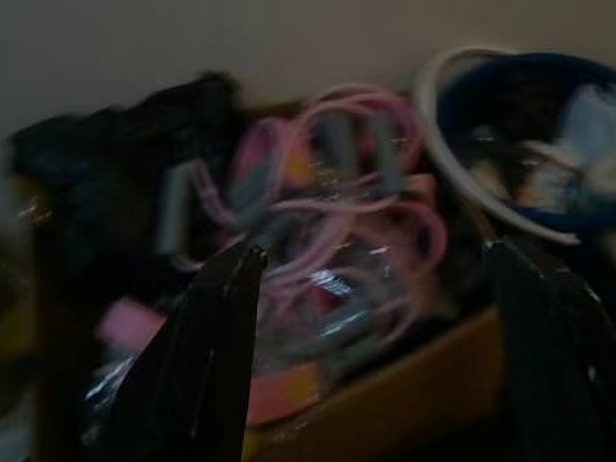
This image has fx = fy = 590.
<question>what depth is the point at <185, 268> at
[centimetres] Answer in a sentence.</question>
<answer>Relative to the camera, the point at <185, 268> sits at a depth of 66.9 cm.</answer>
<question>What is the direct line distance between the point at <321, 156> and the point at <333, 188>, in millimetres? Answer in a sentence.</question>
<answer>The 3D distance between the point at <321, 156> and the point at <333, 188> comes to 47 mm.</answer>
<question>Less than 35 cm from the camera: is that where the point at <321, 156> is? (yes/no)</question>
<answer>no</answer>
